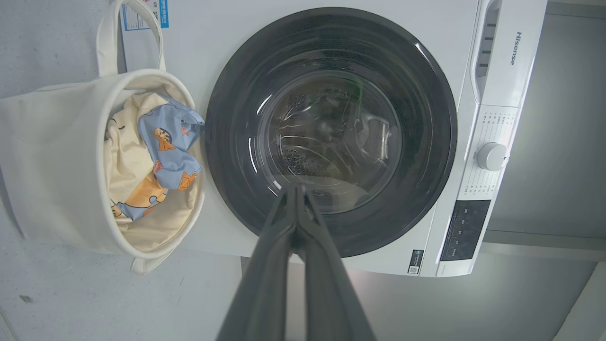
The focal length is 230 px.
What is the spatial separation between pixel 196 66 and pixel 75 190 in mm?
310

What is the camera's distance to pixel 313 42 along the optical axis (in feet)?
1.366

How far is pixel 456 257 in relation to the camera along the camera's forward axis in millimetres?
543

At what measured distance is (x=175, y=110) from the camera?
40.0 cm

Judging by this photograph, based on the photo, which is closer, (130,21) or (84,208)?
(84,208)

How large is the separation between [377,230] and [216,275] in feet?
3.167

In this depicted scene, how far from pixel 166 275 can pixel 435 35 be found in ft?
3.180

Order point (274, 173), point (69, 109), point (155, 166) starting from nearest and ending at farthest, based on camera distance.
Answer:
point (69, 109) < point (155, 166) < point (274, 173)

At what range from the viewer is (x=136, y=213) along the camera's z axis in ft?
1.246

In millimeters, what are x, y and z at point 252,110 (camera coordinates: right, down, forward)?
(-101, -115, 476)

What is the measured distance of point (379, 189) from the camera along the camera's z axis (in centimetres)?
50.0

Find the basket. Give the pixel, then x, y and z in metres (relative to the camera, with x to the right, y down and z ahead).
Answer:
(47,156), at (-0.344, -0.016, 0.300)

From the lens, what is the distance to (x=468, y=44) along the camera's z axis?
1.324 feet

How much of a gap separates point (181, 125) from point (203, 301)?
37.37 inches

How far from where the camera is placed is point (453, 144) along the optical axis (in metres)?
0.431

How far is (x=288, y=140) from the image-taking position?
0.535 metres

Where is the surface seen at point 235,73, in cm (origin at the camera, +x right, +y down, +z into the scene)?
(-12.7, -17.8, 43.9)

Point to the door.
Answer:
(331, 130)

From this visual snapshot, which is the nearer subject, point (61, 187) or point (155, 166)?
point (61, 187)
